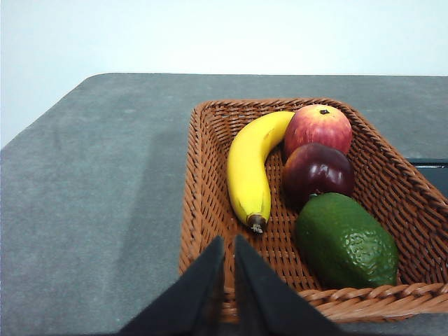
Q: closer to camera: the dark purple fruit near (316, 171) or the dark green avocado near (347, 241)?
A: The dark green avocado
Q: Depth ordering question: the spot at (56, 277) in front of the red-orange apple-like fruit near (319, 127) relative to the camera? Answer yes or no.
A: Yes
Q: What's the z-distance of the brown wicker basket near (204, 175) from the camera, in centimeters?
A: Approximately 27.0 centimeters
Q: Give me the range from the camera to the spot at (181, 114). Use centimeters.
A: Approximately 52.5 centimeters
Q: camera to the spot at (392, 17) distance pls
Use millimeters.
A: Approximately 658 millimeters
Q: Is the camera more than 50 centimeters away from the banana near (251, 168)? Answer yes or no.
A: No
